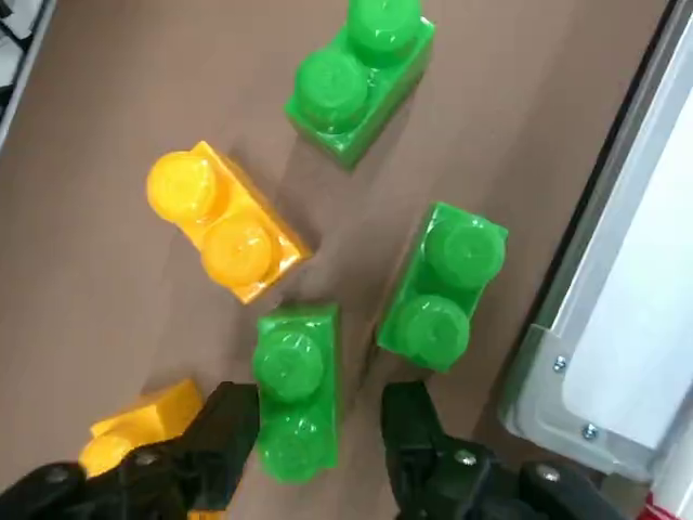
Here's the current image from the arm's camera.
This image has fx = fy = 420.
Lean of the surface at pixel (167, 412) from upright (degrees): 0
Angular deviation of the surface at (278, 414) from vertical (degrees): 51
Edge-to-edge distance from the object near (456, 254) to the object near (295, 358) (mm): 16
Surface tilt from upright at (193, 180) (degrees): 82
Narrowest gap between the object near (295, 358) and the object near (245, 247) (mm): 9
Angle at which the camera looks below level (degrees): 86
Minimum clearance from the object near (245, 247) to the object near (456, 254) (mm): 38
